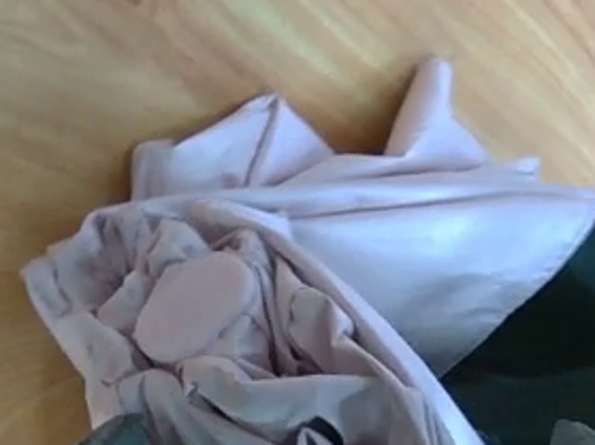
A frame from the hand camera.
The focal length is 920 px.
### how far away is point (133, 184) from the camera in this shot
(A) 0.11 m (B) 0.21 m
(B) 0.21 m

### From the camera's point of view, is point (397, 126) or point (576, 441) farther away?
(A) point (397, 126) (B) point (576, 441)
(A) point (397, 126)

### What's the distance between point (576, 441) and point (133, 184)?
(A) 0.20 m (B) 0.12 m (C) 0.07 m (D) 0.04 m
(B) 0.12 m

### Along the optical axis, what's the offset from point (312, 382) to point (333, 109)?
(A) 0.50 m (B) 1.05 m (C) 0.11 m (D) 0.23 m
(C) 0.11 m

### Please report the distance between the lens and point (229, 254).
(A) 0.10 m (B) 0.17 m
(B) 0.17 m

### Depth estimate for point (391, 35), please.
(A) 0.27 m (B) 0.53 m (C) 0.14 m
(A) 0.27 m

